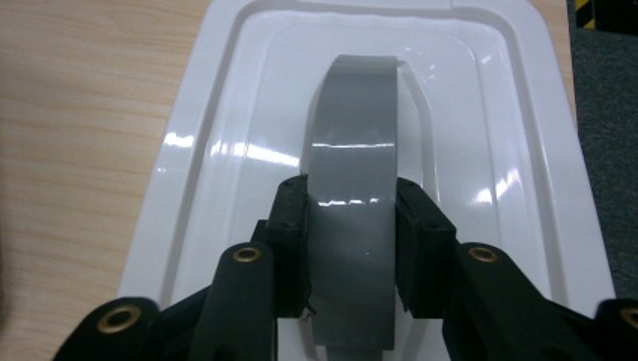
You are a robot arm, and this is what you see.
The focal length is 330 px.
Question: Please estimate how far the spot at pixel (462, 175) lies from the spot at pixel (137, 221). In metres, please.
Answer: Roughly 0.139 m.

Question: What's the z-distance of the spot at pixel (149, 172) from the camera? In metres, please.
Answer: Roughly 0.146 m.

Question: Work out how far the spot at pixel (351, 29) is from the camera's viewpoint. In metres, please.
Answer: Roughly 0.172 m.

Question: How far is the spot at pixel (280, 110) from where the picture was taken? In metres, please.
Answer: Roughly 0.155 m.

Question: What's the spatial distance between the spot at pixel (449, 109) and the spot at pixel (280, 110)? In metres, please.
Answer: Roughly 0.079 m.

